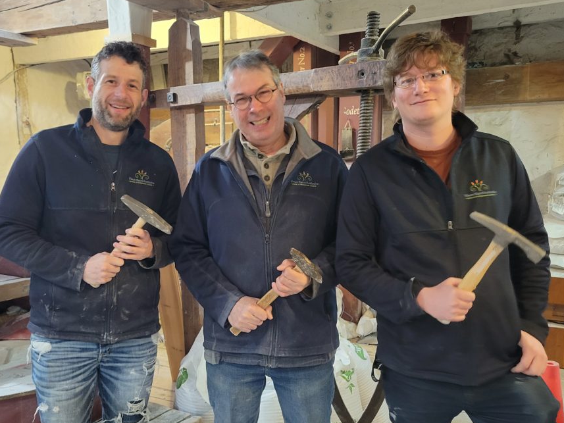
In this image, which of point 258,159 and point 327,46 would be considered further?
point 327,46

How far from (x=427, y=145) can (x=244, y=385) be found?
2.79 feet

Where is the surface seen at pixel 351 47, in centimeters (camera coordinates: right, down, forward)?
(57, -136, 388)

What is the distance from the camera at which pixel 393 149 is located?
1211mm

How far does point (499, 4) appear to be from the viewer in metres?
2.94

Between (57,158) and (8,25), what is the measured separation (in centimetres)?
171

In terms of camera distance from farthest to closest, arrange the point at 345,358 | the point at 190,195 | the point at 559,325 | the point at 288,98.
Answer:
the point at 559,325 > the point at 345,358 > the point at 288,98 > the point at 190,195

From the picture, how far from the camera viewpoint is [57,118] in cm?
547

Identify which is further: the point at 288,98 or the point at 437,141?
the point at 288,98

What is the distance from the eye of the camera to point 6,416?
6.18ft

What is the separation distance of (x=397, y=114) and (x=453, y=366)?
0.69m

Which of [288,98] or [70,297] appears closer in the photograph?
[70,297]

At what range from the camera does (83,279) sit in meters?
1.33

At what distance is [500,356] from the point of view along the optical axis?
113 cm

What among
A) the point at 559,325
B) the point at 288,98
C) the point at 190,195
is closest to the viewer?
the point at 190,195

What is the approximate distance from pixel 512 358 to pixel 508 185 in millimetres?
424

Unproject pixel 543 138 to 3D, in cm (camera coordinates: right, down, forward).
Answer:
(201, -56, 358)

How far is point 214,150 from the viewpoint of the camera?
4.65 feet

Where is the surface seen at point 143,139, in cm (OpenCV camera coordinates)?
(-45, -23, 154)

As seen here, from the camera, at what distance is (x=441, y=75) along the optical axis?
1159 millimetres

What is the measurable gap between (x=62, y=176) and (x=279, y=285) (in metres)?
0.72

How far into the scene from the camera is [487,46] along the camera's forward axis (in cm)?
374

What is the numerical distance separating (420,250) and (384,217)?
0.12m
